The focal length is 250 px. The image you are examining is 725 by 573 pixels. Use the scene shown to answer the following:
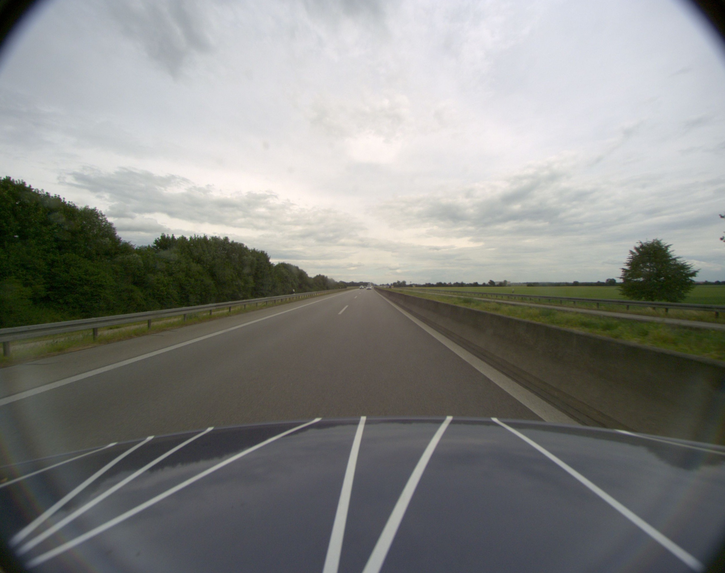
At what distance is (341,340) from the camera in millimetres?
7774

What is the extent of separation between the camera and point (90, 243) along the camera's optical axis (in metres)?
32.9

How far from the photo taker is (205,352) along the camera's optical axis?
22.4ft

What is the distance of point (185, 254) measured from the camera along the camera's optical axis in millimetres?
48776

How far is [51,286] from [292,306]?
2663 cm

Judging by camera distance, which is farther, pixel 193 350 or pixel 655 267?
pixel 655 267

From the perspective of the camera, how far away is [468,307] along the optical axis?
8.99 metres

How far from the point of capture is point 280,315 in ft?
49.7

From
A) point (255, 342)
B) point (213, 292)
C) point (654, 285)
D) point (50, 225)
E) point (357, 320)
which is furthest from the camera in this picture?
point (213, 292)

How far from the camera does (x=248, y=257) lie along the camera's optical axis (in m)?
61.7

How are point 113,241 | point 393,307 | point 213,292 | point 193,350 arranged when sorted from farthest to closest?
1. point 213,292
2. point 113,241
3. point 393,307
4. point 193,350

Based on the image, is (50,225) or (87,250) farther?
(87,250)

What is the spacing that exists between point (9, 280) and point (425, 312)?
35.3m

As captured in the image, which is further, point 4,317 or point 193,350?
point 4,317

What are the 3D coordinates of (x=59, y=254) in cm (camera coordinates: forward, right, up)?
(2972, -3557, 411)

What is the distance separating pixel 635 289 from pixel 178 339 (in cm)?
3615

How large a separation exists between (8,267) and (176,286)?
62.2 ft

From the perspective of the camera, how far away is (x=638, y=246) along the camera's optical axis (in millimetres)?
24549

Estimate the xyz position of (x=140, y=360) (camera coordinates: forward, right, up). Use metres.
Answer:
(6.25, -5.48, -1.74)

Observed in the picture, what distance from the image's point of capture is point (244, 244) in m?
61.7

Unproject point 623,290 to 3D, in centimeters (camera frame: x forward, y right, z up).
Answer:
(2596, 2643, -15)

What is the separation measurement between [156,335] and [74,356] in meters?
2.67

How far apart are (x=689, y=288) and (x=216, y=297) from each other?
65.6 metres
